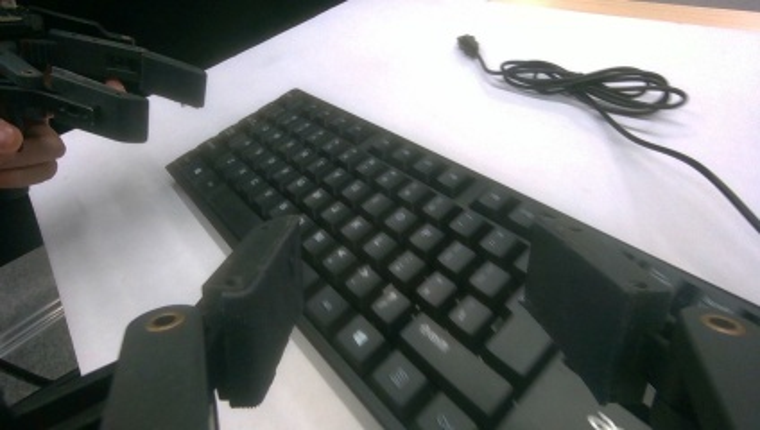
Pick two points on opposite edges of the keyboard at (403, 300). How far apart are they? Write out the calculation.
Real size ≈ 12.6 cm
Opposite edges: (328, 363), (526, 197)
Size in pixels = sqrt((526 - 328)^2 + (363 - 197)^2) = 258 px
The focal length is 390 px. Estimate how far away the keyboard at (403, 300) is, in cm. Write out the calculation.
Distance from the camera = focal length * real size / size in pixels = 390 * 12.6 / 258 = 19.0 cm
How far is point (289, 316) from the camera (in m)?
0.086
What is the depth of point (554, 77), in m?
0.290
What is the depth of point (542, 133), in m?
0.268
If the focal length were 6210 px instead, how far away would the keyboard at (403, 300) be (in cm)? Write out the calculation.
Distance from the camera = focal length * real size / size in pixels = 6210 * 12.6 / 258 = 303.3 cm
